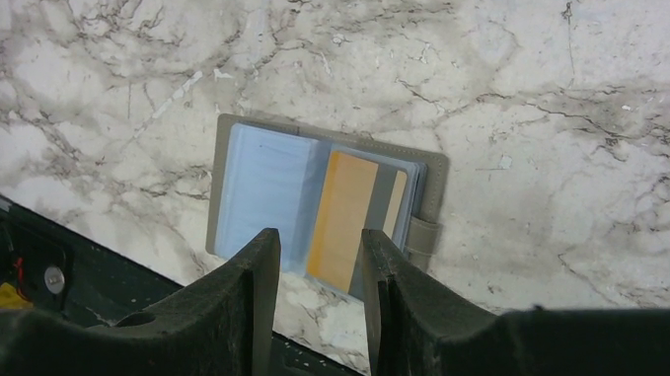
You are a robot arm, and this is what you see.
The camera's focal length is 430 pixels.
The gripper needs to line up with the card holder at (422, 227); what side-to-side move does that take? right 0.056 meters
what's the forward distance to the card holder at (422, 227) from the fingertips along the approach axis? 0.060 meters
